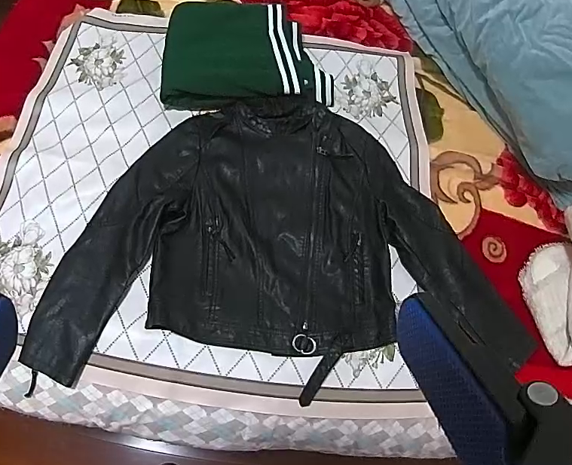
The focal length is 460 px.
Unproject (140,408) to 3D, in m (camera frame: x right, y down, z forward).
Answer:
(-0.224, 0.296, 0.700)

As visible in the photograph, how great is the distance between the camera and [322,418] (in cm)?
72.3

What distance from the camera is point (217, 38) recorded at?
0.95 meters

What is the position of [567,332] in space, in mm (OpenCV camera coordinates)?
(567, 218, 791)

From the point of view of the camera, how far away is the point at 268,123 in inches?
36.39

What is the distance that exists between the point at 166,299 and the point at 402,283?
41.9 cm

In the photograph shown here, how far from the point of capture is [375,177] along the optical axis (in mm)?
901

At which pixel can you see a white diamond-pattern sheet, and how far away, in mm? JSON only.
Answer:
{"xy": [81, 146], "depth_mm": 866}

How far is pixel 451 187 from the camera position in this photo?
952mm

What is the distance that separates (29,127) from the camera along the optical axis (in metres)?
0.86

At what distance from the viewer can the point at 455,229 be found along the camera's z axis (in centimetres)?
91.3

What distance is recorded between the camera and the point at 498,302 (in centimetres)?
83.5

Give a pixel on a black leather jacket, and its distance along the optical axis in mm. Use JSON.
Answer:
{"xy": [262, 229], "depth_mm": 834}

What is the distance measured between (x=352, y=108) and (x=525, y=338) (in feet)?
2.01

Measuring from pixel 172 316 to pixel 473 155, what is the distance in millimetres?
735

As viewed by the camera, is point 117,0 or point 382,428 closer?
point 382,428

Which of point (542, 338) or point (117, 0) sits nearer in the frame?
point (542, 338)

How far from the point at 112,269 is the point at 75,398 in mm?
235
